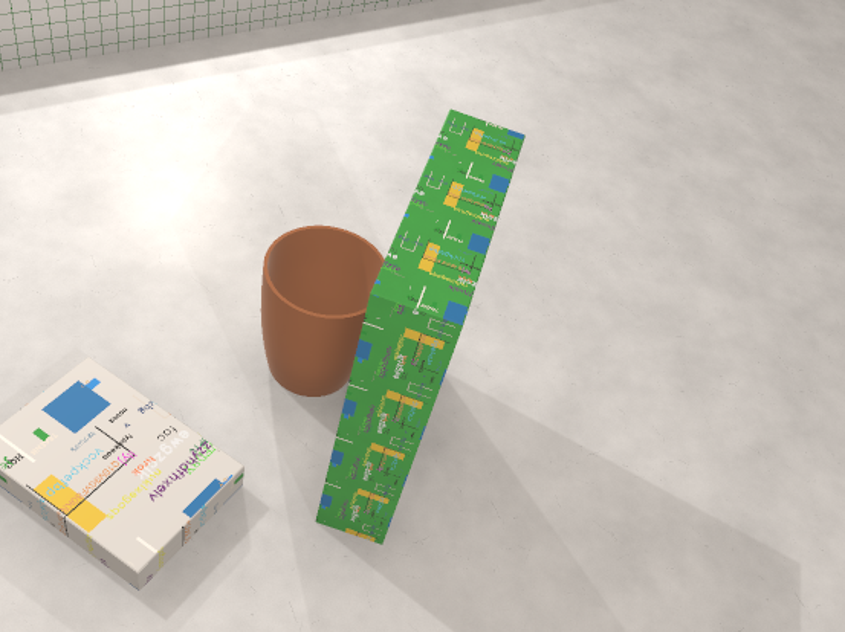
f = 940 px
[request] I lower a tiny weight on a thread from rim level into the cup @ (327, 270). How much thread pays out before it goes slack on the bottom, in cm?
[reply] 10 cm
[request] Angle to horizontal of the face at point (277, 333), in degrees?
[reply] 86 degrees
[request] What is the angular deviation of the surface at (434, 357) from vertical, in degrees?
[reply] 0 degrees
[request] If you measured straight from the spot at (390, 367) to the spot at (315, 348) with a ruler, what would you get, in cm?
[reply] 16 cm
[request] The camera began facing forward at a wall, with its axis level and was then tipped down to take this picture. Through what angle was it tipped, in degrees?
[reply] 47 degrees
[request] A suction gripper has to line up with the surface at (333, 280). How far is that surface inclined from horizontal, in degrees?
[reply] 85 degrees
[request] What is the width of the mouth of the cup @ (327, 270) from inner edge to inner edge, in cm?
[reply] 8 cm
